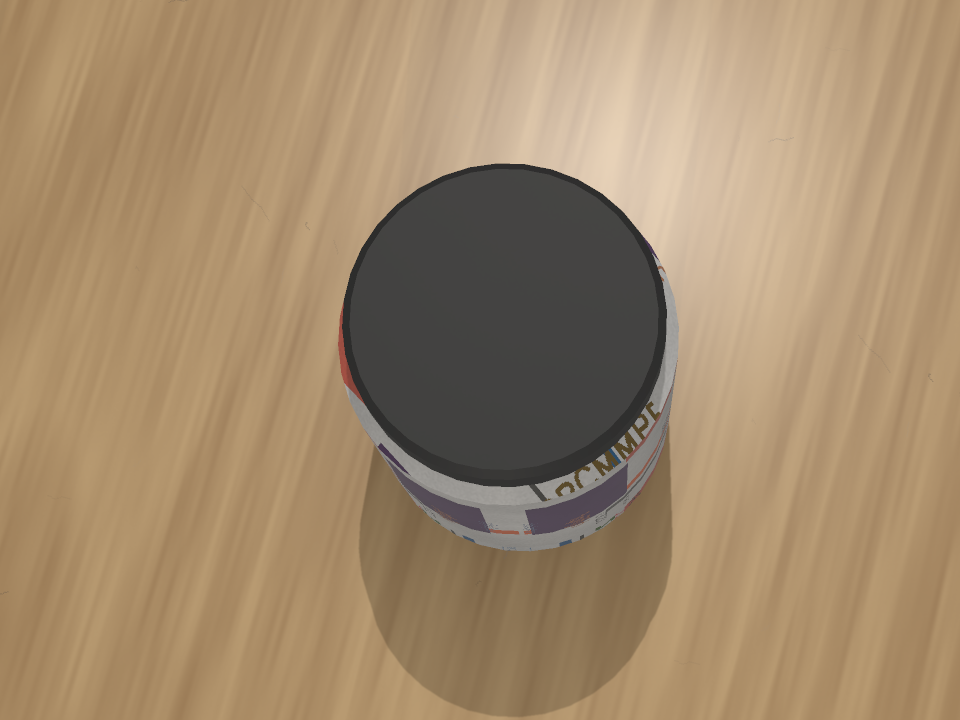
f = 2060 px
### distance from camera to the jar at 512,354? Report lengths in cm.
47.7

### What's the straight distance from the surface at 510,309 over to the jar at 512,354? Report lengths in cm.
1.1

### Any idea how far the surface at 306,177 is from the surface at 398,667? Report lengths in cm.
14.8

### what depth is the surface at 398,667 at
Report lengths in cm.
58.0

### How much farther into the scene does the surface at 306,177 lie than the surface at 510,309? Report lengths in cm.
13.3

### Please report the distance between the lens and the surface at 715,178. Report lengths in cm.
60.4

